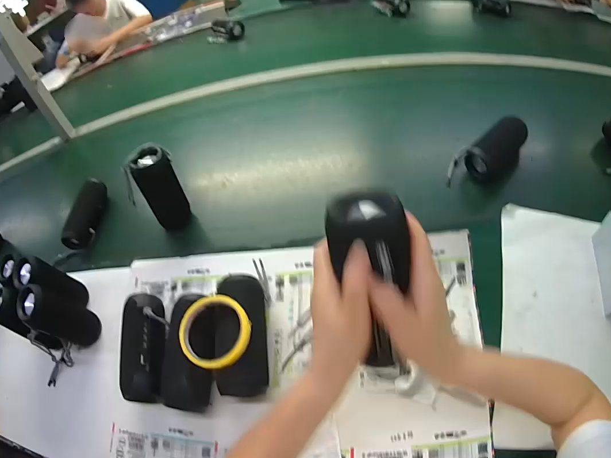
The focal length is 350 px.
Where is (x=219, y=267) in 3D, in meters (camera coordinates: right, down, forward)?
(-0.135, 0.060, 0.538)

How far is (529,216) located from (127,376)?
65.6cm

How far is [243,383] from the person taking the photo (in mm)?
398

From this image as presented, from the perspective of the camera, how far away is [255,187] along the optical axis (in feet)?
2.094

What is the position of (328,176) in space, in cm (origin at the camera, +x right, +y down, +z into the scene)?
(4.1, -9.4, 62.9)

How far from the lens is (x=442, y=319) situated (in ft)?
0.877

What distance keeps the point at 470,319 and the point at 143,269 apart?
0.527m

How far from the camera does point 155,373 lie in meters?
0.417

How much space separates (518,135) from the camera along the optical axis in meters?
0.551

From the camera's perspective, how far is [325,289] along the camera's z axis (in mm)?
281

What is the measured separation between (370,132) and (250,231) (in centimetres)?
30.0

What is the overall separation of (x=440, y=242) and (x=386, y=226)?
0.249 metres

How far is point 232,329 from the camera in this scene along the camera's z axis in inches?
17.25

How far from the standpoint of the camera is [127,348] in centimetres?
42.8

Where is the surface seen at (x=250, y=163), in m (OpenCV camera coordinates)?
(-0.108, -0.131, 0.686)

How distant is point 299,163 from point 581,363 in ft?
1.934

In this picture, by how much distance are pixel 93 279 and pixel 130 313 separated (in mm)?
190

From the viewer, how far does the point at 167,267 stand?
0.561 metres
